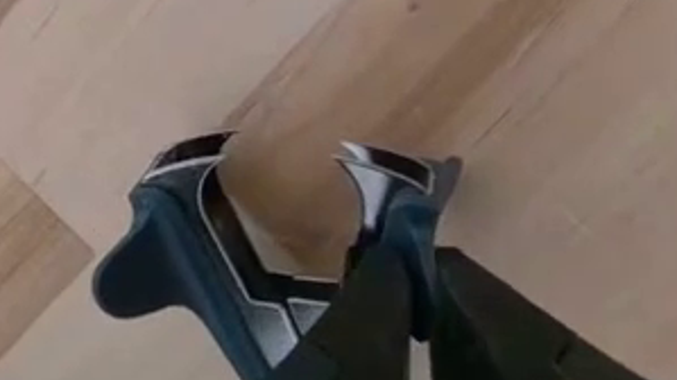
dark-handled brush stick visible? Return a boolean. False
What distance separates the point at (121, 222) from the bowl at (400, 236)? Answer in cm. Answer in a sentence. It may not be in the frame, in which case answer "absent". absent
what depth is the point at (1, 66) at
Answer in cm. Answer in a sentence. From the lens, the point at (1, 66) is about 13.2 centimeters away.
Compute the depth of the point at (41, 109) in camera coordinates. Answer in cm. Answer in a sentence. The z-distance from the camera to the point at (41, 109) is 13.3 centimeters.
